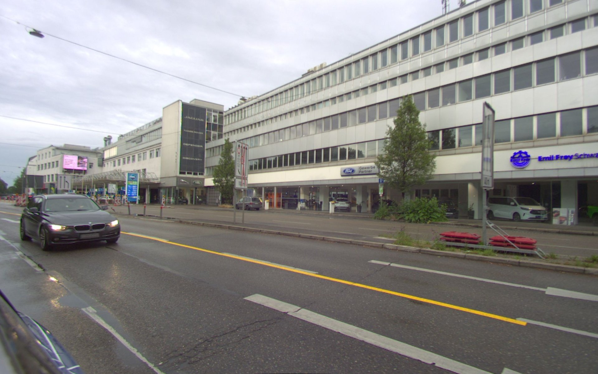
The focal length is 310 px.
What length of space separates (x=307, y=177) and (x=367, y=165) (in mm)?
8837

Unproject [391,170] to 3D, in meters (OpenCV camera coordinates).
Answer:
(8.91, -1.34, 28.54)

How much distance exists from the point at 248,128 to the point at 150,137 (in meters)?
26.5

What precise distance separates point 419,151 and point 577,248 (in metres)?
14.7

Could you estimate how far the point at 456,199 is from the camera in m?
32.8

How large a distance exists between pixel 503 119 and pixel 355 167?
13.2m

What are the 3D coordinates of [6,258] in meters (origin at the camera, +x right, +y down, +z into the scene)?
(-6.57, 1.62, 7.10)

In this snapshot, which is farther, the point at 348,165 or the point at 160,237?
the point at 348,165

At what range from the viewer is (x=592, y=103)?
1836 cm

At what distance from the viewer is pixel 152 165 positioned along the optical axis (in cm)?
6745

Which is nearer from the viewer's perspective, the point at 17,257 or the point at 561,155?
the point at 17,257

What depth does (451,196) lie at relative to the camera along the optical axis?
33202 mm

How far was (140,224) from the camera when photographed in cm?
1554

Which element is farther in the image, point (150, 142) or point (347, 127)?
point (150, 142)

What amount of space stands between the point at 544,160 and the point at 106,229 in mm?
24239

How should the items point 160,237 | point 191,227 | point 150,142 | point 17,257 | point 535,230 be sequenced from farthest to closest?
point 150,142
point 535,230
point 191,227
point 160,237
point 17,257

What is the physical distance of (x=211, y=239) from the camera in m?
10.3

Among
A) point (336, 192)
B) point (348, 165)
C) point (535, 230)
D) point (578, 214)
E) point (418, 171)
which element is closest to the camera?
point (535, 230)

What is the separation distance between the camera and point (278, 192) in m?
48.6

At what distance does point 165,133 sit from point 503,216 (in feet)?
190

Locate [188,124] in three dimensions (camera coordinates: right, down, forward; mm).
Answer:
(-20069, -11276, 58971)

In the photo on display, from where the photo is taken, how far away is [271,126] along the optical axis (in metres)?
43.8

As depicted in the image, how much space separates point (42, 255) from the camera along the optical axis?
7.67 meters
